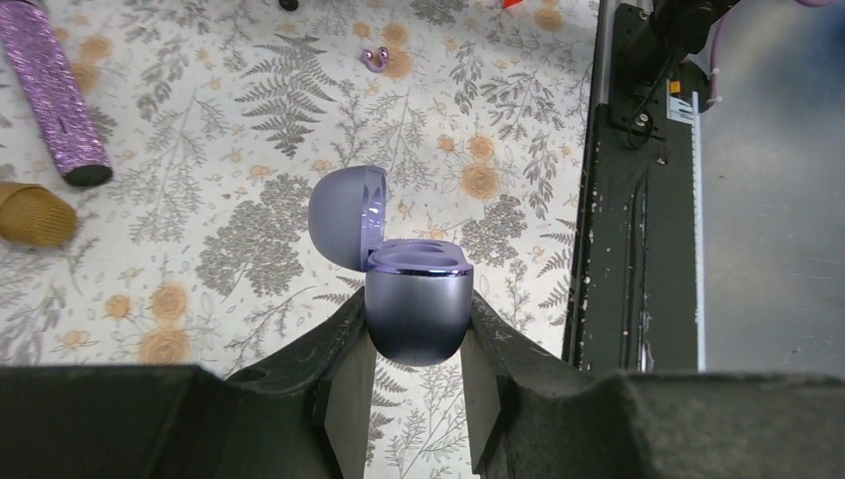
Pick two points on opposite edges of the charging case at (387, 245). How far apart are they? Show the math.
Actual size ~ 5.4 cm
Opposite edges: (341, 168), (452, 354)
Size in pixels = sqrt((452 - 341)**2 + (354 - 168)**2) = 217 px
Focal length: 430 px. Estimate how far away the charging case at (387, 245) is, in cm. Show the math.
Depth = focal length * actual size / size in pixels = 430 * 5.4 / 217 = 10.7 cm
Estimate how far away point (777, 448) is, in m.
0.031
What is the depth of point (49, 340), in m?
0.336
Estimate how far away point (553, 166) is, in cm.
46.6
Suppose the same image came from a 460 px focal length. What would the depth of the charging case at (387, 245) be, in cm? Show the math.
Depth = focal length * actual size / size in pixels = 460 * 5.4 / 217 = 11.4 cm
